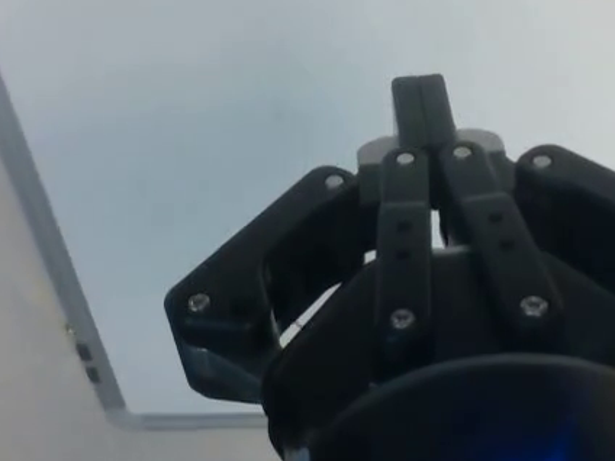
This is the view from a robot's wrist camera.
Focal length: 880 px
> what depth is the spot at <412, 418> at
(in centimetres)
12 centimetres
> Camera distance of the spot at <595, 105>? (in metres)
0.44 metres
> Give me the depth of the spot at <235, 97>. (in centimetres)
46 centimetres
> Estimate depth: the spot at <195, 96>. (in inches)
18 inches
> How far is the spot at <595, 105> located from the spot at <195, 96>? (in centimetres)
20 centimetres
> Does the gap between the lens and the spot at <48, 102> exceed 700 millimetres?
no
